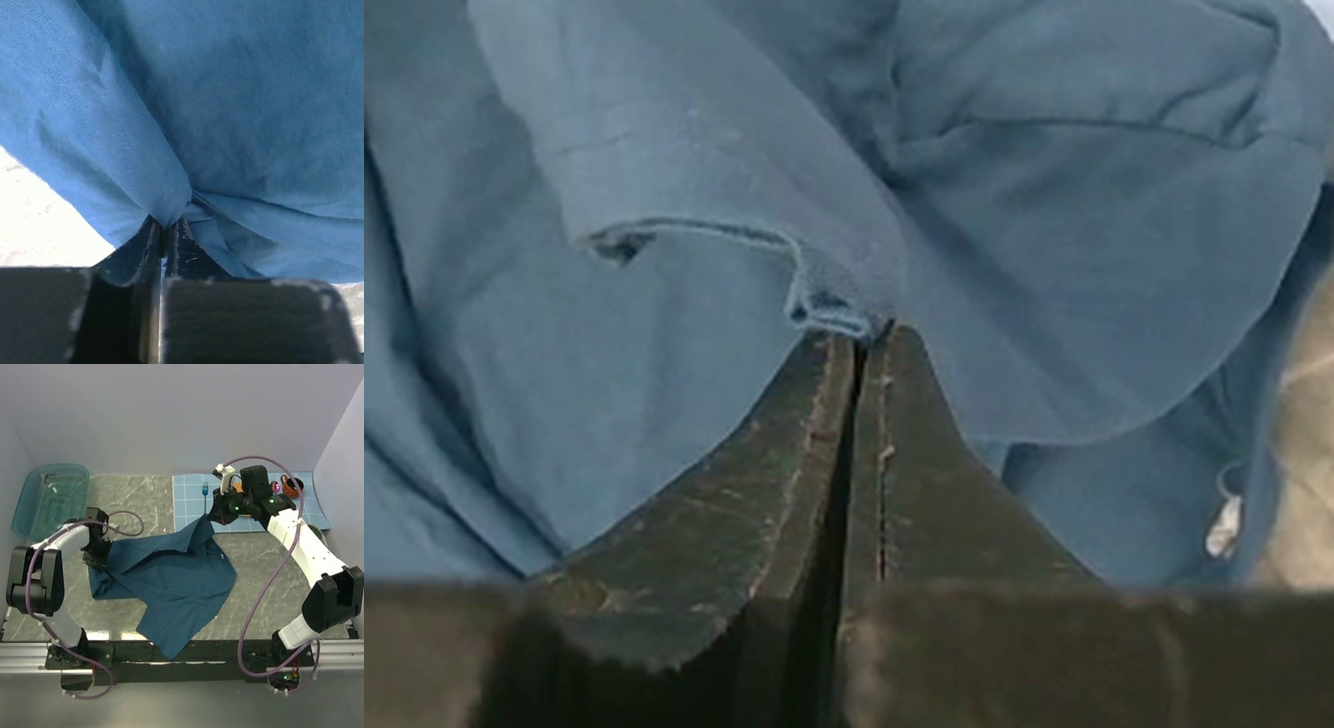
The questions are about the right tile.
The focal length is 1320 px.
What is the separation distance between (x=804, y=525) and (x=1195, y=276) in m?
0.221

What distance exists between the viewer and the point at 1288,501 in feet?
1.135

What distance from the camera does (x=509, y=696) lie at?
37 millimetres

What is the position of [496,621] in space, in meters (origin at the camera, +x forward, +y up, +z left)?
(0.036, -0.007, 0.009)

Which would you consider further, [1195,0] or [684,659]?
[1195,0]

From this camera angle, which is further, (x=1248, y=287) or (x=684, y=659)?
(x=1248, y=287)

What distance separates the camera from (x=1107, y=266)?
0.304 meters

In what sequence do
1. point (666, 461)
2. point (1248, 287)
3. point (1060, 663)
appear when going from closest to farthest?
point (1060, 663)
point (1248, 287)
point (666, 461)

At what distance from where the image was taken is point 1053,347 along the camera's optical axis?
0.967 ft

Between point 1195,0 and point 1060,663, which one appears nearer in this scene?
point 1060,663

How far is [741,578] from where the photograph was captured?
0.266 feet

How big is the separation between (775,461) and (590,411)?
0.304 m

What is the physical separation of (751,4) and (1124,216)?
119 mm

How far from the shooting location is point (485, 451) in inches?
16.15

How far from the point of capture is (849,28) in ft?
1.139

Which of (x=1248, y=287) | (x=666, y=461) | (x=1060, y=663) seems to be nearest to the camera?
(x=1060, y=663)

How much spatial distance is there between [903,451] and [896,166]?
0.234 m

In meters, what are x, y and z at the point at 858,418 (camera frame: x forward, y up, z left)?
(0.114, -0.004, -0.001)

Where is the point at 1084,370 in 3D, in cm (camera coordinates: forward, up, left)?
(29.1, -0.1, -5.2)

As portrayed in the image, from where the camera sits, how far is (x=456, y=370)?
410 mm

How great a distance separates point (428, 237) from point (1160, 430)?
0.226 m

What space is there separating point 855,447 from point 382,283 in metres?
0.333

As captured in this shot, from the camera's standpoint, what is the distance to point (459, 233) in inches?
15.95
